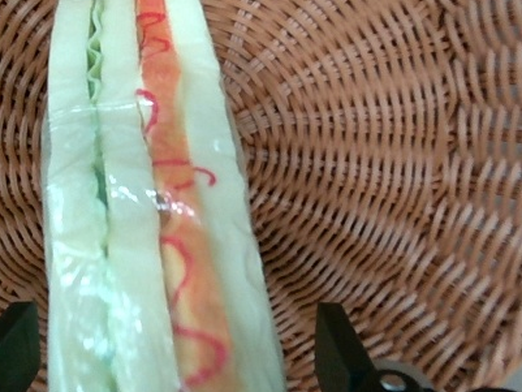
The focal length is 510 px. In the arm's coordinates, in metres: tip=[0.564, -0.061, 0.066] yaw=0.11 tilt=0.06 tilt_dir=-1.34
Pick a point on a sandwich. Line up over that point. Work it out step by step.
Sandwich: pixel (149, 225)
Going straight down, the gripper lands at: (188, 246)
Error right in the image ≈ -0.004 m
Error up in the image ≈ 0.044 m
Image right, in the arm's axes = (cos(yaw), sin(yaw)) = (cos(0.11), sin(0.11)) = (0.994, 0.110)
Image up, in the arm's axes = (-sin(yaw), cos(yaw)) = (-0.110, 0.994)
Move = error right × image right + error up × image up = -0.004 × (0.994, 0.110) + 0.044 × (-0.110, 0.994) = (-0.009, 0.043) m
Target = tip + move = (0.564, -0.061) + (-0.009, 0.043) = (0.555, -0.018) m
Length of the move = √((-0.009)² + 0.043²) = 0.044 m
Lined up before moving (within 0.02 m)? 0.044 ≥ 0.02, so no
